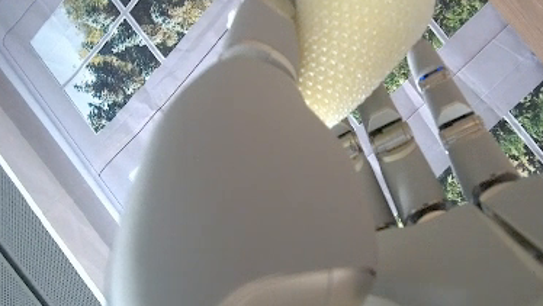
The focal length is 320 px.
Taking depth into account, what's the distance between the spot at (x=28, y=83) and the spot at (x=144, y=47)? 27.9 cm.
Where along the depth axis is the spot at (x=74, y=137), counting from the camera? 73.2 cm.
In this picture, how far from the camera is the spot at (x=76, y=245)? 74.6 cm.
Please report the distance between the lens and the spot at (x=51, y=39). 73.2 cm.
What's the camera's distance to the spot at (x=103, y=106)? 70.6 cm.
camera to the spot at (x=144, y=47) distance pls 66.7 cm.
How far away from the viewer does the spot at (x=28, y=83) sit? 75.8 cm.
